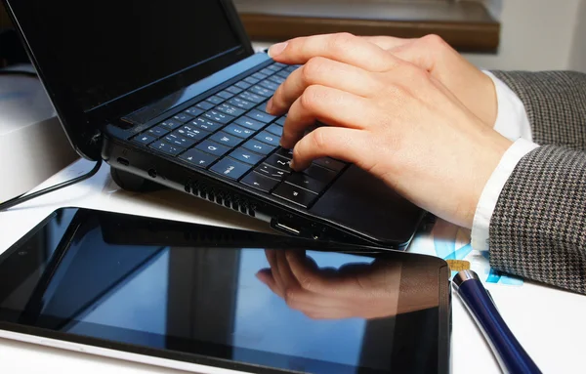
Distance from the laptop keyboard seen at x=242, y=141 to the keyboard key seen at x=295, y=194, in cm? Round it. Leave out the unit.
6

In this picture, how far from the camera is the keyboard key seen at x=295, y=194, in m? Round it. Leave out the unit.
0.47

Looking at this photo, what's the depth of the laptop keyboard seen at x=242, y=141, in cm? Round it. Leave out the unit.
51

